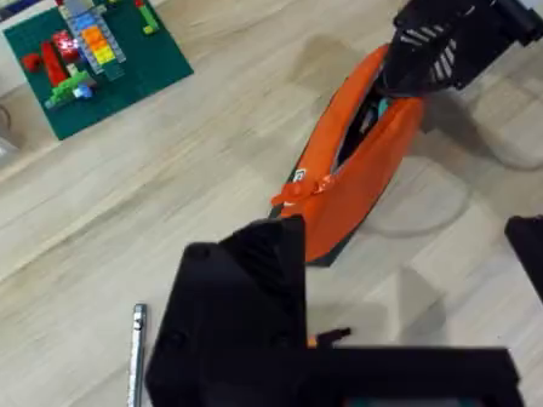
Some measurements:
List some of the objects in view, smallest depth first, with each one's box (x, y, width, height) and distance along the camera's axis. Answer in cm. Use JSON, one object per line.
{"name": "silver metallic pen", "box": [127, 304, 21, 103], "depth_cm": 41.7}
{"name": "colorful lego brick", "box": [103, 61, 22, 21], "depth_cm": 42.3}
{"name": "colorful lego brick", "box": [95, 46, 20, 19], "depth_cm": 42.5}
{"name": "colorful lego brick", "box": [73, 84, 20, 15], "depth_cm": 45.7}
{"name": "colorful lego brick", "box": [41, 41, 27, 46], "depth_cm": 47.2}
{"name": "colorful lego brick", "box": [52, 30, 27, 33], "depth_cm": 47.5}
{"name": "colorful lego brick", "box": [22, 53, 20, 20], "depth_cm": 48.2}

